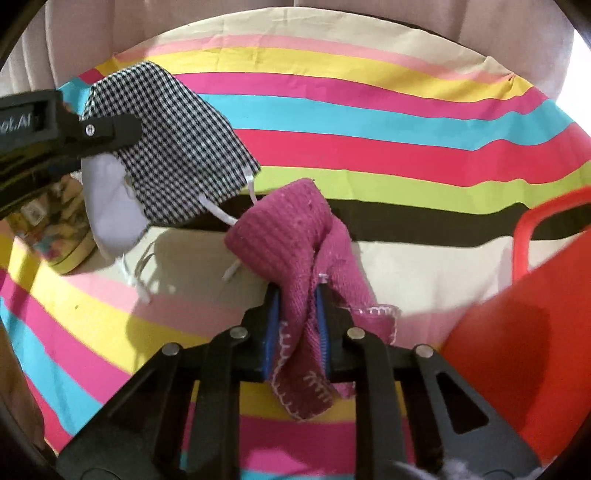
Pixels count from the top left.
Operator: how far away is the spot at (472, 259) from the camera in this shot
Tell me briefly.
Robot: The distance between the lens and the spot at (472, 259) is 15.3 centimeters.
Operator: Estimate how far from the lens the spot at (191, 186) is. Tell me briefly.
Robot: From the viewpoint of this photo, the spot at (191, 186) is 11.2 centimeters away.
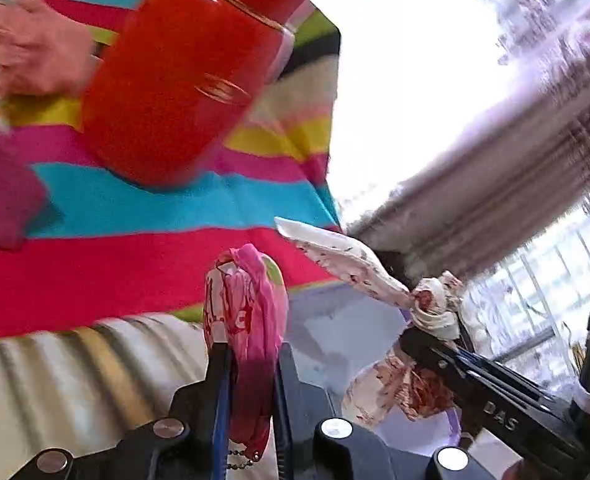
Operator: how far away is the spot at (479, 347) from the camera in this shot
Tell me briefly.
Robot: The distance between the lens and the spot at (479, 347) is 194.7 centimeters.
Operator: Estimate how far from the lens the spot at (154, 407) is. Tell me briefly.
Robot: From the viewpoint of this photo, the spot at (154, 407) is 14.4 centimeters away.
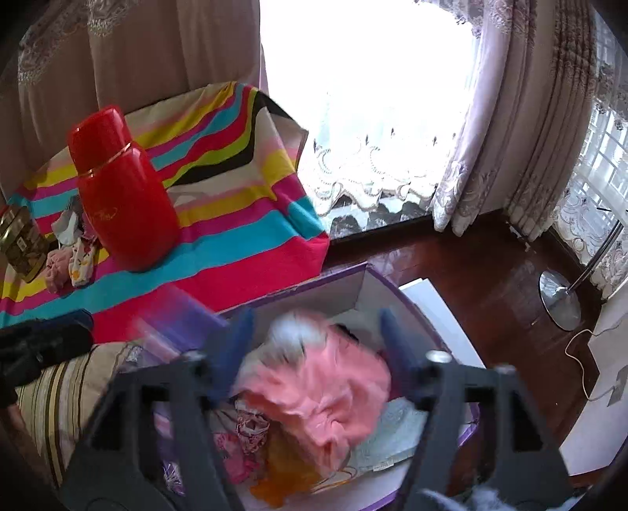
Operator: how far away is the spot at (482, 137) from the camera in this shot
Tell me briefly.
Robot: The distance between the lens and the spot at (482, 137) is 69.2 centimeters.
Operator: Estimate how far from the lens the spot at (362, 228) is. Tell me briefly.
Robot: From the viewpoint of this photo, the spot at (362, 228) is 112.4 centimeters away.
